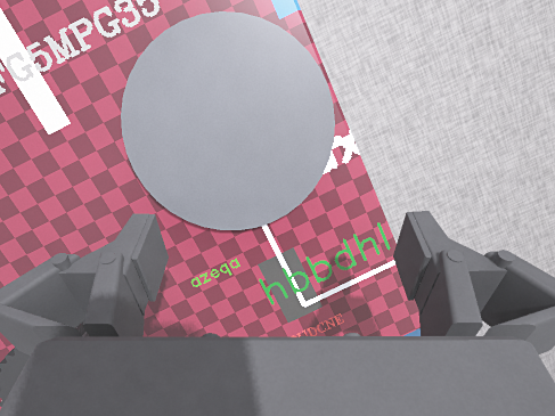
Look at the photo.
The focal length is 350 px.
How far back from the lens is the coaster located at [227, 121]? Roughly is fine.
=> about 16 cm
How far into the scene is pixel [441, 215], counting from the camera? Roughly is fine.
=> about 119 cm
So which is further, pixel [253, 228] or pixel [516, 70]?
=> pixel [516, 70]
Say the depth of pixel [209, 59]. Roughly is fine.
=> about 16 cm
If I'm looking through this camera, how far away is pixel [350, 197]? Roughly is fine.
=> about 18 cm
